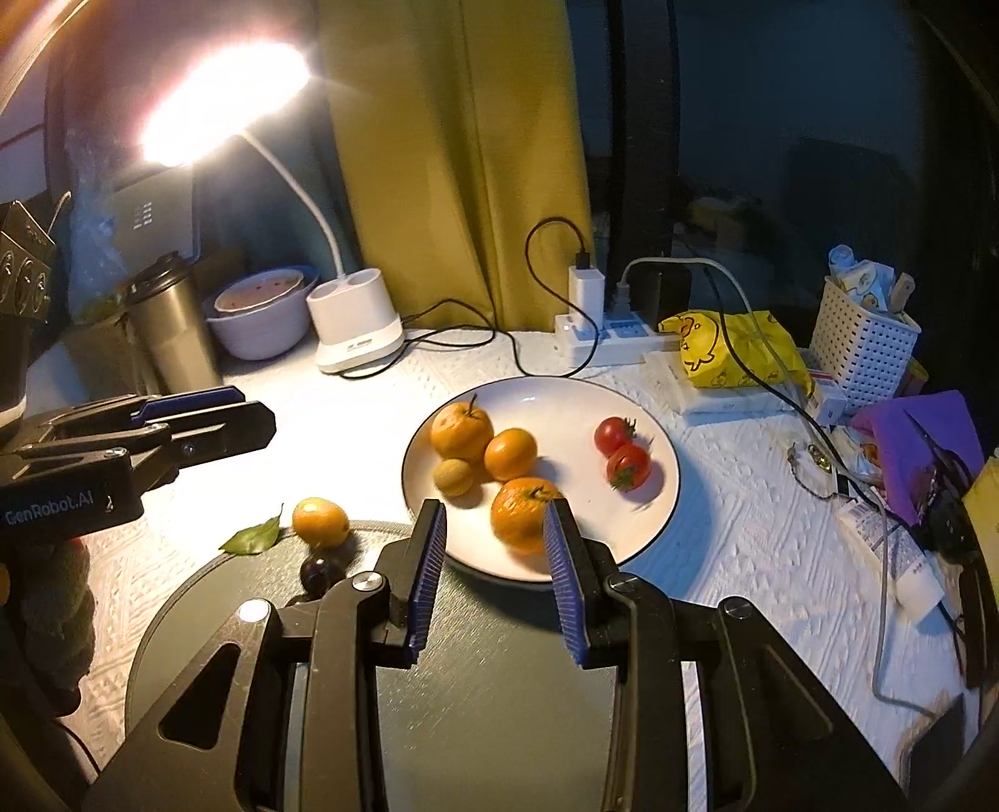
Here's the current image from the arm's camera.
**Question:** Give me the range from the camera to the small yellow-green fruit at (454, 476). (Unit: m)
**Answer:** It's 0.239 metres away.

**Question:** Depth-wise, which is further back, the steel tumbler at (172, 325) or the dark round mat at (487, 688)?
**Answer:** The steel tumbler, it's more distant.

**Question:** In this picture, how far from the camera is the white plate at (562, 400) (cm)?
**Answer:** Roughly 30.1 centimetres from the viewpoint.

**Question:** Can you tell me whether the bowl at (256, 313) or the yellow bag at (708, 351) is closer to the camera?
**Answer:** The yellow bag sits closer.

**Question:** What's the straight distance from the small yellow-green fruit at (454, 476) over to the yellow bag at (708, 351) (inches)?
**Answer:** approx 9.0 inches

